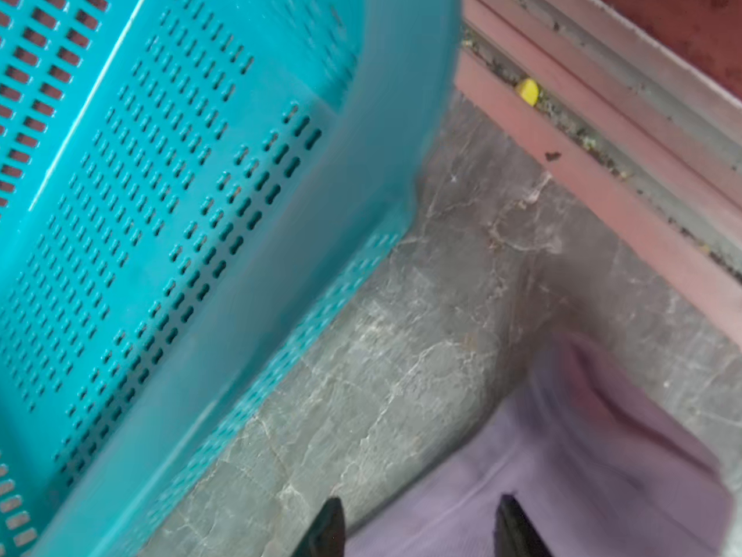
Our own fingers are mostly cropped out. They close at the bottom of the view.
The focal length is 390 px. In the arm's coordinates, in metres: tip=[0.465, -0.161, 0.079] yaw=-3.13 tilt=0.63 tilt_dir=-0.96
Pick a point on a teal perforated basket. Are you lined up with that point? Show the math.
Teal perforated basket: pixel (147, 138)
Going straight down, the gripper lands at: (478, 449)
Offset right in the picture ≈ -0.178 m
Offset up in the picture ≈ 0.136 m
Picture right, in the arm's axes = (cos(yaw), sin(yaw)) = (cos(-3.13), sin(-3.13)) = (-1.000, -0.012)
Picture up, in the arm's axes = (-sin(yaw), cos(yaw)) = (0.012, -1.000)
Move = offset right × picture right + offset up × picture up = -0.178 × (-1.000, -0.012) + 0.136 × (0.012, -1.000) = (0.180, -0.134) m
New position = tip + move = (0.465, -0.161) + (0.180, -0.134) = (0.645, -0.295) m
Length of the move = √(0.180² + (-0.134)²) = 0.224 m
Lined up (within 0.02 m)? 0.224 ≥ 0.02, so no
